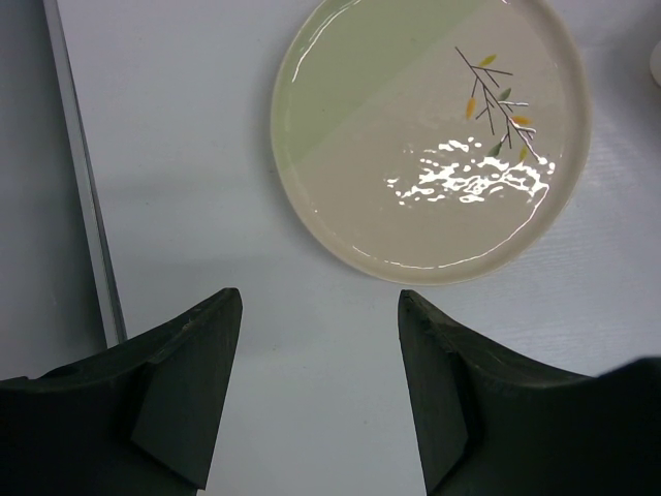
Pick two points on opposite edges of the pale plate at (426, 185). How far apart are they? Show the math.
True span ≈ 21.0 cm
Edges: (273, 142), (588, 142)
Span in the image = 588 − 273 = 315 px
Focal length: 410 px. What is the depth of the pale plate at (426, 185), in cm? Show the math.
Depth = focal length × true span / span in the image = 410 × 21.0 / 315 = 27.3 cm
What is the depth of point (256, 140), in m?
0.281
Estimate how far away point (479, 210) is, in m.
0.275
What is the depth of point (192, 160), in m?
0.282
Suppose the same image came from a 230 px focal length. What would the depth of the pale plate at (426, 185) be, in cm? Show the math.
Depth = focal length × true span / span in the image = 230 × 21.0 / 315 = 15.3 cm
